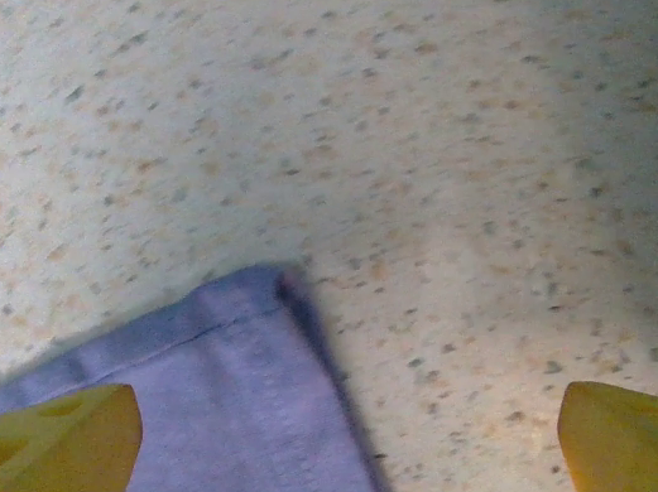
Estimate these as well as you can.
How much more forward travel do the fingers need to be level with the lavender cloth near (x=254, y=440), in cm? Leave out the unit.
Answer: 1.5
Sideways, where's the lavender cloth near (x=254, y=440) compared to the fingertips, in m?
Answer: left by 0.022
